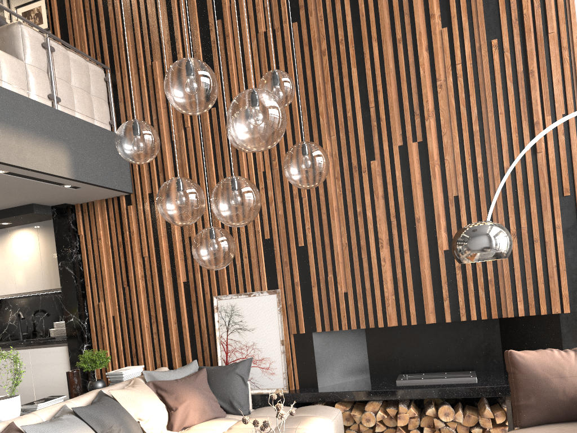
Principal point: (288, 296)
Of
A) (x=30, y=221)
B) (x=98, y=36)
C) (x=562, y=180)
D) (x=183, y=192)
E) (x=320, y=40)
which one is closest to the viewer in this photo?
(x=183, y=192)

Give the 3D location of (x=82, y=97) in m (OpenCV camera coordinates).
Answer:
(-2.00, -1.93, 4.80)

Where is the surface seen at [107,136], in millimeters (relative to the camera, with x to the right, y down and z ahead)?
(-1828, -1620, 4976)

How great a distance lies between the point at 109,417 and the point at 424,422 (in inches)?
103

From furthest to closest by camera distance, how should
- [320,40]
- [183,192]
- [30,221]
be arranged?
[30,221], [320,40], [183,192]

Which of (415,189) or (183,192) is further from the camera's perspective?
(415,189)

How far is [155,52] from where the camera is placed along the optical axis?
16.8ft

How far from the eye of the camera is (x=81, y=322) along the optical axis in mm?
5475

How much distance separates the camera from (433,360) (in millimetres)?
4860

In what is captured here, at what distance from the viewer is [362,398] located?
4470 millimetres

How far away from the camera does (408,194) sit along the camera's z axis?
4.42 m

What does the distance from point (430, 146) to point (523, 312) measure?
5.34 ft

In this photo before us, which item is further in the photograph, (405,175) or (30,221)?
(30,221)

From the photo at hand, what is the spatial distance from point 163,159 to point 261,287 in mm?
1704

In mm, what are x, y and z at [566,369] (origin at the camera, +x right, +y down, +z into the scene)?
(1766, 459, 3139)

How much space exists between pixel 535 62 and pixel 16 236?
574cm

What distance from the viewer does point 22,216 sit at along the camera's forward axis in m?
5.37

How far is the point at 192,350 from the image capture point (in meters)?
5.19

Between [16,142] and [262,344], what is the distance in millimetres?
2706

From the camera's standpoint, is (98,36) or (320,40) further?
(98,36)

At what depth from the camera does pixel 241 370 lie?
456 cm

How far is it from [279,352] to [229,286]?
33.7 inches

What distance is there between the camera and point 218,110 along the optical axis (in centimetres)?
495
